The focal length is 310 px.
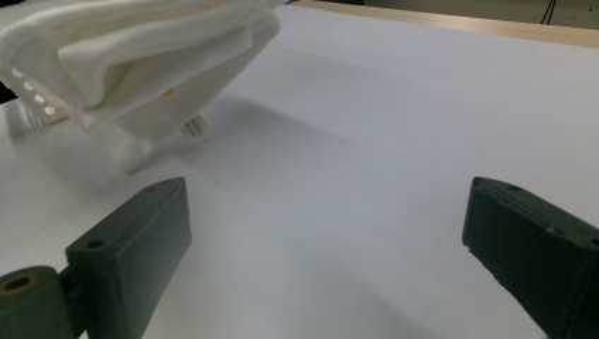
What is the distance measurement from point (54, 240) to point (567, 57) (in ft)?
1.449

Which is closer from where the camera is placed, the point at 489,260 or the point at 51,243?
the point at 489,260

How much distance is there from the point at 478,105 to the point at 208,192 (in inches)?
8.68

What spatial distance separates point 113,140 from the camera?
23.4cm

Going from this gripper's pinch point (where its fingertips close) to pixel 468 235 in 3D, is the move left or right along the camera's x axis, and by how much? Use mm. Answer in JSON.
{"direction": "right", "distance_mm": 40}

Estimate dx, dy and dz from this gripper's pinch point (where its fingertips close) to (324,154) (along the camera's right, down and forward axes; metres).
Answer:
(0.010, -0.017, 0.120)

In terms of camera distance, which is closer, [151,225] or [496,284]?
[151,225]

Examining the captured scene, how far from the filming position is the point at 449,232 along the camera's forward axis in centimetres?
16.6

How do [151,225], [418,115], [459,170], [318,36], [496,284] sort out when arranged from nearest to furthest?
1. [151,225]
2. [496,284]
3. [459,170]
4. [418,115]
5. [318,36]

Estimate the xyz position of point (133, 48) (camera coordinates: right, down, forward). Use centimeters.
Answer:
(-9.0, -6.5, 16.6)

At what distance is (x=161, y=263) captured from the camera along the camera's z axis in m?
0.075

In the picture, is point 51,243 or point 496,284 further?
point 51,243

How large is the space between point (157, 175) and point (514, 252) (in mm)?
242

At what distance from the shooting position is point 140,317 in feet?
0.215

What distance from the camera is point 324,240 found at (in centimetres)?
17.7

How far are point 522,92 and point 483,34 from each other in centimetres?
12.4

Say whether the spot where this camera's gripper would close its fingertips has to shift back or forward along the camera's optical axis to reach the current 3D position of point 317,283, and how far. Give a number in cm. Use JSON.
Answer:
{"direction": "forward", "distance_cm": 4.7}

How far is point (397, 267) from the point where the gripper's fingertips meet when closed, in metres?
0.076

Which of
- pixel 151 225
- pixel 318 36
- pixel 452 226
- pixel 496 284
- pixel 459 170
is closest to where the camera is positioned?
pixel 151 225

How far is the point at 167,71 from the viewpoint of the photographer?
0.614ft

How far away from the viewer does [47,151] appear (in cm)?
30.3

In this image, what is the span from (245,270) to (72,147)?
244 millimetres

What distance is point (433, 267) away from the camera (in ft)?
0.505

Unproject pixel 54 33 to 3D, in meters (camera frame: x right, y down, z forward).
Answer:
(-0.125, -0.069, 0.156)

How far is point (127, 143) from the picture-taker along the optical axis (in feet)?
0.774

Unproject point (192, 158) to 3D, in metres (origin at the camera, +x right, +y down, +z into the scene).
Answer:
(-0.089, -0.008, 0.258)

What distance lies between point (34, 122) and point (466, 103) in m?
0.459
